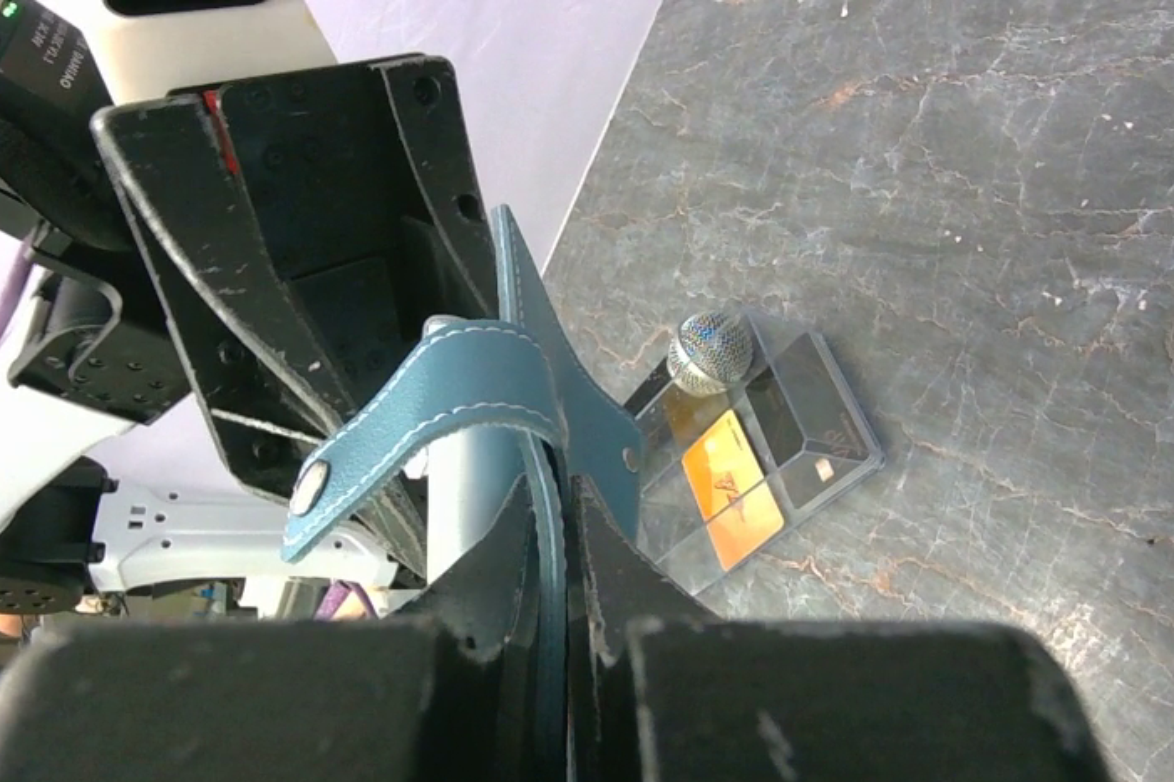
What's the camera depth reading for the orange-gold card? Use a full sentence.
The camera sees the orange-gold card at a depth of 46.3 cm.
How long does the orange-gold card measure from end to end? Use a full sentence.
Based on the photo, the length of the orange-gold card is estimated at 8.3 cm.
